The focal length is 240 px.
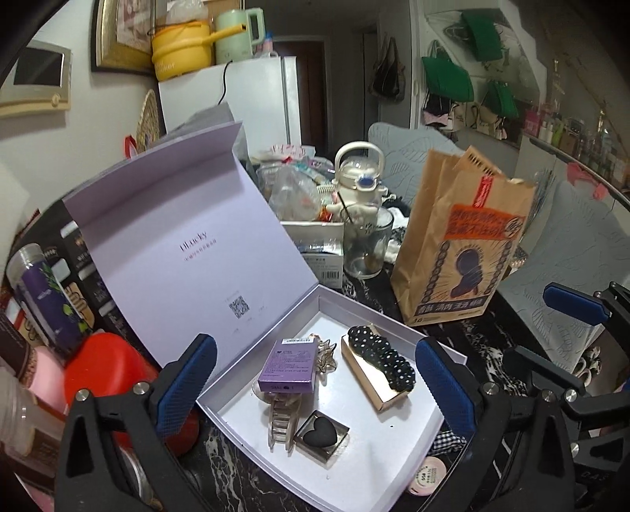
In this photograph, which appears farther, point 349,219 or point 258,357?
point 349,219

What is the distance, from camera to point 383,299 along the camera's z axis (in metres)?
0.383

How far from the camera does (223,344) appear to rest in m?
0.241

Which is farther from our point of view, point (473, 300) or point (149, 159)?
point (473, 300)

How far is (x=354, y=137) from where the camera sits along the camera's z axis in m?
2.922

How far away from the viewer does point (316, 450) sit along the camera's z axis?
0.629ft

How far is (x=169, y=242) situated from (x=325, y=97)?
149.30 inches

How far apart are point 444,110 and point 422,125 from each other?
235 millimetres

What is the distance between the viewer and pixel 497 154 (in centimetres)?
147.7

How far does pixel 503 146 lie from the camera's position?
1.392m

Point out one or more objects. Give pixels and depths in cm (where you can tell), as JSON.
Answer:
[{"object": "brown paper bag", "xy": [457, 252], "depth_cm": 25.4}, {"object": "clear square case", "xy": [323, 433]}, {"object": "open white box", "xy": [398, 469]}, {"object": "red container", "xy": [106, 370]}, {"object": "glass cup", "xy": [366, 244]}, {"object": "white kettle", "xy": [360, 177], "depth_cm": 40.9}]

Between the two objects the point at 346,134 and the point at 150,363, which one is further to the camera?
the point at 346,134

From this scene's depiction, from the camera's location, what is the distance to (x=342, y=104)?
2.835m

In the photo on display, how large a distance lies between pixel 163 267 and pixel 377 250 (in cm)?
31.5

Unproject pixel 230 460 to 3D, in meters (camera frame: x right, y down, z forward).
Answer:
(-0.096, 0.225, 0.201)

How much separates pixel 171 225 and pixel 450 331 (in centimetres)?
40.7

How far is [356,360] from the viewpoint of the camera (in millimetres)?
265

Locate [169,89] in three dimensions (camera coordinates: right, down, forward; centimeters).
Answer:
(-50.4, -61.7, 56.2)
